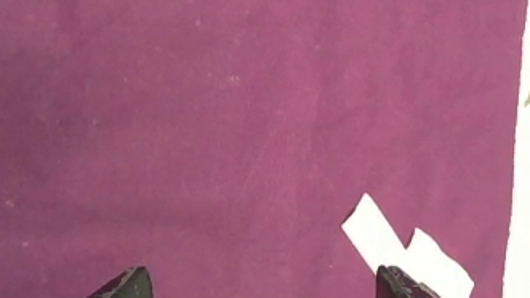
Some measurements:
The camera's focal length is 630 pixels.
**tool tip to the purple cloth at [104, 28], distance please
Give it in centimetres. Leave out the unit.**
11.8

